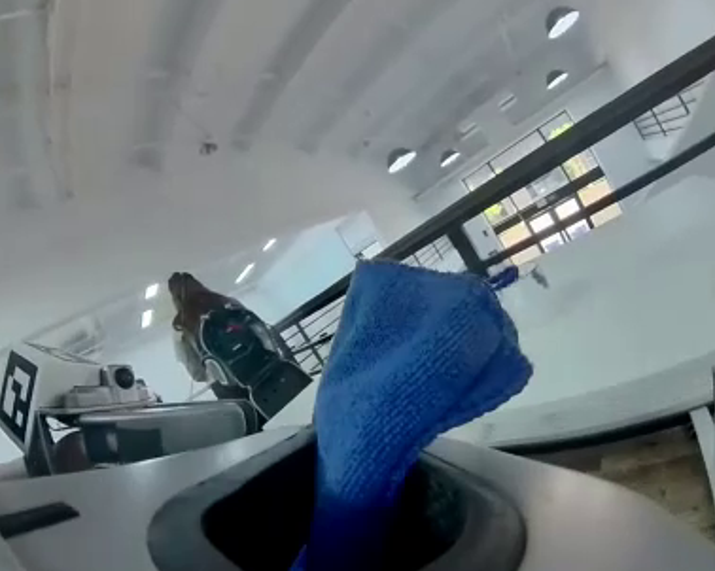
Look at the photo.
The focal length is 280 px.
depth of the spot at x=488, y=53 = 3958 mm
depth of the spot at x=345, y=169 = 5145 mm
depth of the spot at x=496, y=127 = 5289 mm
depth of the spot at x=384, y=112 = 4546 mm
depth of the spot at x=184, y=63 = 2104 mm
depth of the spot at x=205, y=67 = 2313 mm
